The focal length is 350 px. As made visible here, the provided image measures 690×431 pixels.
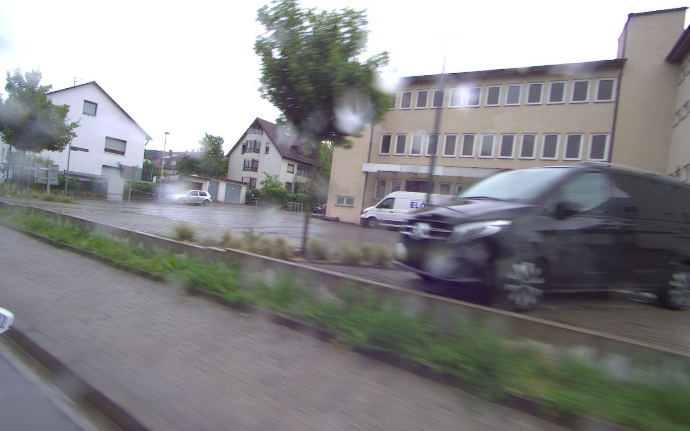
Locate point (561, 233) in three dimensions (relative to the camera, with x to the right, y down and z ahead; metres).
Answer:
(2.48, 0.09, 4.09)

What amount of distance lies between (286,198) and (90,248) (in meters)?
39.7

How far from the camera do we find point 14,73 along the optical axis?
15979 millimetres

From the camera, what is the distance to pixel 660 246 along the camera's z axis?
4927 mm

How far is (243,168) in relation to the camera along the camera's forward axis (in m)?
56.0

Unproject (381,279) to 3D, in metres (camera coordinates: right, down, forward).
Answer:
(0.53, 0.79, 5.42)

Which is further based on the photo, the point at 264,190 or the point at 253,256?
the point at 264,190

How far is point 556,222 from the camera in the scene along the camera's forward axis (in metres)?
4.19

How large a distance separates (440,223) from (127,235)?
21.4ft

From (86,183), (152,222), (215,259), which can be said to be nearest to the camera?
(215,259)

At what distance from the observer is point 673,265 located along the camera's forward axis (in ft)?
16.3

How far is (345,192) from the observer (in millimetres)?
27080

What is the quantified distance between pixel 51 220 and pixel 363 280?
968cm

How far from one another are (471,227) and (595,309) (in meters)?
2.31

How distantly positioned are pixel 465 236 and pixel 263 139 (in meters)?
52.8

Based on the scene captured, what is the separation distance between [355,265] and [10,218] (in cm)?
1064

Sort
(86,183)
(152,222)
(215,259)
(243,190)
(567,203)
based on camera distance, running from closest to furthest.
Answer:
(567,203)
(215,259)
(152,222)
(86,183)
(243,190)

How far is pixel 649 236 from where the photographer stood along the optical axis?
4.80 metres

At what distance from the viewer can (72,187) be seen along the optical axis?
1113 inches

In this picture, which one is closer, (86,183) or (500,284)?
(500,284)

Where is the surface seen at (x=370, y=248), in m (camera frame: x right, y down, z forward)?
(0.51, 0.47, 7.41)

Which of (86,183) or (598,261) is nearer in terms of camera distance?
(598,261)

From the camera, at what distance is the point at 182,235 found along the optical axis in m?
7.07
